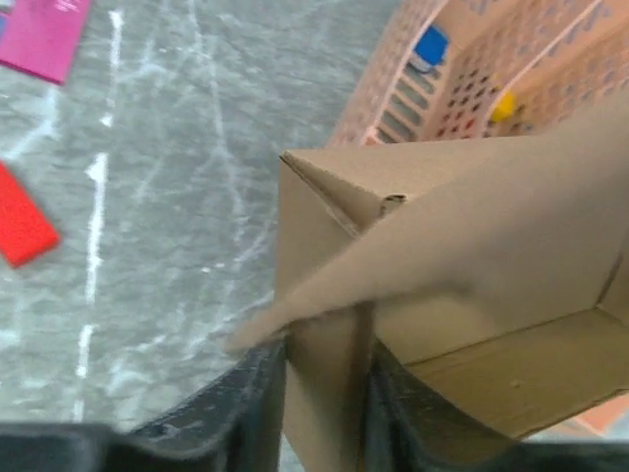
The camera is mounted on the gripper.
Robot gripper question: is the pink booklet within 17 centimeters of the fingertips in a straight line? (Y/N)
N

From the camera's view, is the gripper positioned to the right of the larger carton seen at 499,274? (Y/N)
N

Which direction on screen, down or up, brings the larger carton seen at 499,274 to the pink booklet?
up

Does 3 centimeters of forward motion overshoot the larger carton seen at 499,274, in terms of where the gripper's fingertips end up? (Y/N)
N

